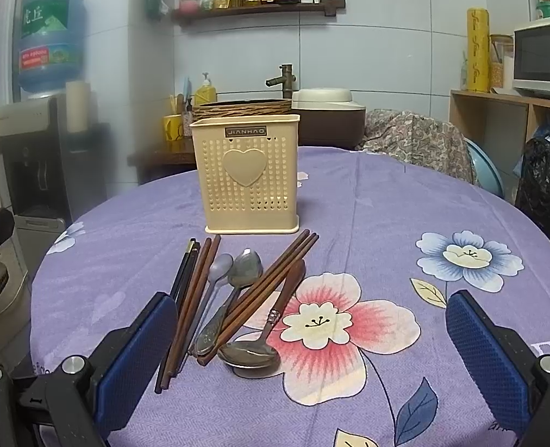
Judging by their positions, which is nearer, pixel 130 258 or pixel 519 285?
pixel 519 285

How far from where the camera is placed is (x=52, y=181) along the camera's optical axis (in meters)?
0.95

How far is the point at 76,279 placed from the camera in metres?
0.36

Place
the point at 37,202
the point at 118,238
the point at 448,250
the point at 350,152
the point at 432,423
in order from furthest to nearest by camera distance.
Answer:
1. the point at 37,202
2. the point at 350,152
3. the point at 118,238
4. the point at 448,250
5. the point at 432,423

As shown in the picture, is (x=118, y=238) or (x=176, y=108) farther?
(x=176, y=108)

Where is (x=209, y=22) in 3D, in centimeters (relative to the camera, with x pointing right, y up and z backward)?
(-31.9, 89.4, -129.1)

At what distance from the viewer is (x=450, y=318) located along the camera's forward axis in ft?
0.34

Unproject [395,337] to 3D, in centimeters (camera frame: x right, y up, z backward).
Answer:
(9.9, -9.9, -25.8)

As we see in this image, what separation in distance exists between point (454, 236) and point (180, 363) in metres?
0.37

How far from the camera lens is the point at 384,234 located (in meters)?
0.44

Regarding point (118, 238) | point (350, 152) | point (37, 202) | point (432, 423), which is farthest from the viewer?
point (37, 202)

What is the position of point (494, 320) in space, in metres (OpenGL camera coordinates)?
(0.201, -0.095, -0.253)

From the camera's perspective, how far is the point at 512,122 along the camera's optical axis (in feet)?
3.42

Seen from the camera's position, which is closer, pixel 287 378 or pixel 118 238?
pixel 287 378

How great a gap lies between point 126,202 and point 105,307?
329 millimetres

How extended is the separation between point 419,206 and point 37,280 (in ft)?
1.90

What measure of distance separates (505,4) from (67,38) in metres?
1.71

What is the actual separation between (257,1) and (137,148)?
2.526 feet

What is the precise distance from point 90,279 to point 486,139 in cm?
157.3

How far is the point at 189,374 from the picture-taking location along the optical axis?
237 millimetres

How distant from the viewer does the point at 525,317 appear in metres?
0.24

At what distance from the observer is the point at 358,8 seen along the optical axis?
1190 mm

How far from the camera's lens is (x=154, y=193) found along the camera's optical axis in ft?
2.09
